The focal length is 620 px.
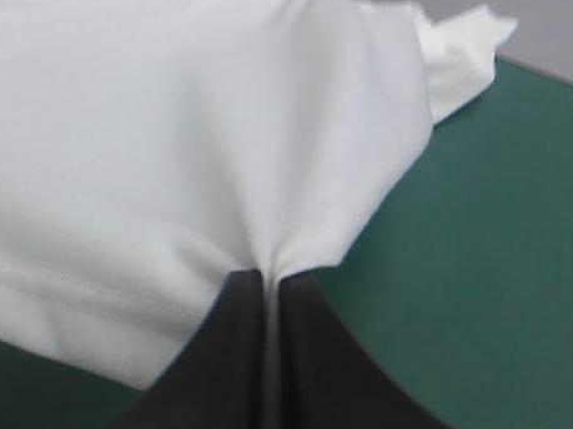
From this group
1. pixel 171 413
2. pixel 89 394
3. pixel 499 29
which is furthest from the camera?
pixel 499 29

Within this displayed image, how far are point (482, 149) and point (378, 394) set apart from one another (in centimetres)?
43.3

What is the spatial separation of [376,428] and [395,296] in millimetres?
370

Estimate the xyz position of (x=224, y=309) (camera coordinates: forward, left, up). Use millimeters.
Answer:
(102, 10, -15)

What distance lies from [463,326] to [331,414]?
1.225 ft

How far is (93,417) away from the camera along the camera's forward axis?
39.9 cm

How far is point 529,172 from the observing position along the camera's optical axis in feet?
1.56

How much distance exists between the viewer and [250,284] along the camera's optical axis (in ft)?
0.36

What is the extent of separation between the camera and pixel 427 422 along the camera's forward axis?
0.07 meters

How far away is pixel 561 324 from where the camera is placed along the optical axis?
0.43 metres

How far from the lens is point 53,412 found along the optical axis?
40.0cm

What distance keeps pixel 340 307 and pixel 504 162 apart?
0.17 metres

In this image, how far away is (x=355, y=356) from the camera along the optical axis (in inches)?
3.56

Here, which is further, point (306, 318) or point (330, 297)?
point (330, 297)

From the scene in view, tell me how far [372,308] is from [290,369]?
34.2cm

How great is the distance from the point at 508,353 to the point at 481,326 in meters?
0.02

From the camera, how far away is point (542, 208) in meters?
0.46

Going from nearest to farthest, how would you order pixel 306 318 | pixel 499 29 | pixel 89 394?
pixel 306 318
pixel 89 394
pixel 499 29

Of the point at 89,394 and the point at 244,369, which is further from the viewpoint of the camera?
the point at 89,394

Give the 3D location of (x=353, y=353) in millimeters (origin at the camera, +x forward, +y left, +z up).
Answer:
(91, -10, -20)

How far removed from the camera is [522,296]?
43.7cm

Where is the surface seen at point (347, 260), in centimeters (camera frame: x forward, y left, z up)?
(44.4, -4.3, -3.2)

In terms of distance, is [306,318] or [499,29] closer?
[306,318]
